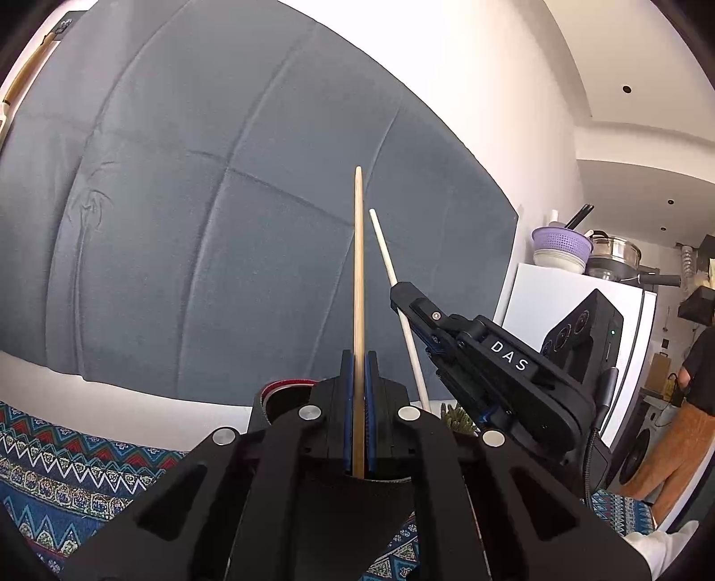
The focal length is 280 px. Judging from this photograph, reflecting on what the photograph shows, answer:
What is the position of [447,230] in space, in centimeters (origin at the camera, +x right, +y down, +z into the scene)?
(19.3, -12.7, 55.2)

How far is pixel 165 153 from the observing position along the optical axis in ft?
0.764

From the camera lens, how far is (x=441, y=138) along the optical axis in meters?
0.490

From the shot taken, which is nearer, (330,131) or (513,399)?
(513,399)

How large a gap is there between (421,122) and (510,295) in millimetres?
646

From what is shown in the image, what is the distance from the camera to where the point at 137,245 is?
0.239 meters

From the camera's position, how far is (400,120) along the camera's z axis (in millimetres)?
421

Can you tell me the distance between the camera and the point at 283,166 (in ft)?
1.071

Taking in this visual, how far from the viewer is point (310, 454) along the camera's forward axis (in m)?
0.066

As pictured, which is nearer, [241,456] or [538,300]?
[241,456]

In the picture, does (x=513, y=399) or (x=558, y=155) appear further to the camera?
(x=558, y=155)

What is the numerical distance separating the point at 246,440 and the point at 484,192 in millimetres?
722

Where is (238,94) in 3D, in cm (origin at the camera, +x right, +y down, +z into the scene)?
(-15.1, -25.1, 26.4)

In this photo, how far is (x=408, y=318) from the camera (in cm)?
18.3

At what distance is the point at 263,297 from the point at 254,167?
0.553 ft

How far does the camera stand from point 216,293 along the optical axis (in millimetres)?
310

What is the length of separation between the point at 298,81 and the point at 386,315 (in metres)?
0.412

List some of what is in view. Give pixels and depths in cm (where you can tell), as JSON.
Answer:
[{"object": "white fridge", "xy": [568, 308]}, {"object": "tan chopstick", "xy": [358, 267]}, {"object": "white wall", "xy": [468, 88], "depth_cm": 52.1}]
